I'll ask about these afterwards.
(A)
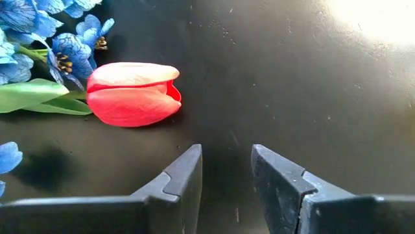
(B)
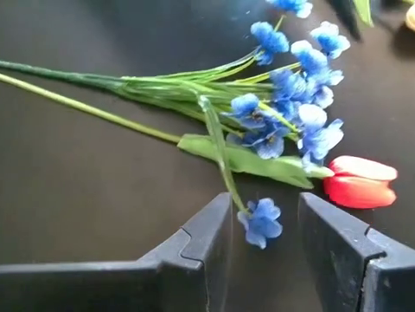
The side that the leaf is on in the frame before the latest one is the left.
